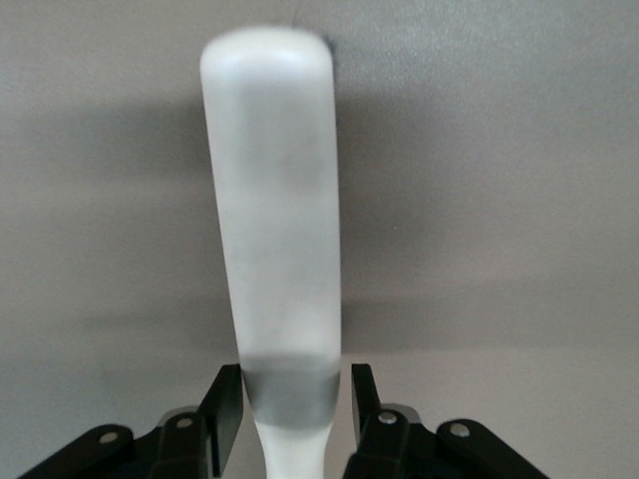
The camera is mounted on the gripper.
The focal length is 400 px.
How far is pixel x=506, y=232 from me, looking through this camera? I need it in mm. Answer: 168 mm
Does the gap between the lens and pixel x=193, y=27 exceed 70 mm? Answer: Yep
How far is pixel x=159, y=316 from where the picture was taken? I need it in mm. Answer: 194 mm
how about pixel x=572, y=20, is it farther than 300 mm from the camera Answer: Nope
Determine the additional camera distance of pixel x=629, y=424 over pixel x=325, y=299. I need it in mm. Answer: 55 mm
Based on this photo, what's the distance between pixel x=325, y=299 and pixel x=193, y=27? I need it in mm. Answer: 112 mm
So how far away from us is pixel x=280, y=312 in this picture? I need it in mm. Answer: 140 mm
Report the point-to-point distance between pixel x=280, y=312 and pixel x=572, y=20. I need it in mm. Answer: 145 mm
